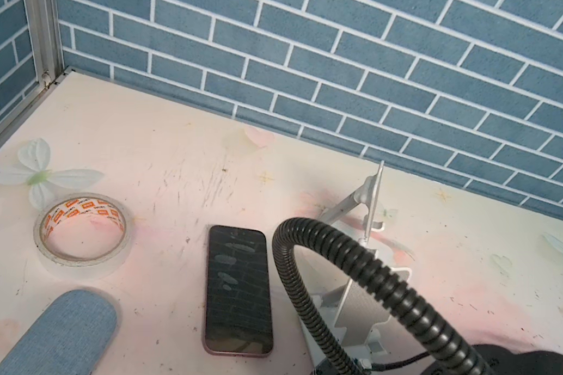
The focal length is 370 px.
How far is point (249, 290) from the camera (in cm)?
40.6
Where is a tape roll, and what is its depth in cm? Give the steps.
Location: (79, 204)
Endpoints: (83, 192), (83, 278)
Apparent size = 278 - 192 = 86 px
Physical size: about 9.6 cm
Distance = focal length * physical size / apparent size = 370 * 9.6 / 86 = 41.3 cm
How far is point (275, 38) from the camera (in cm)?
56.7
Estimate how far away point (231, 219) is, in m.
0.477
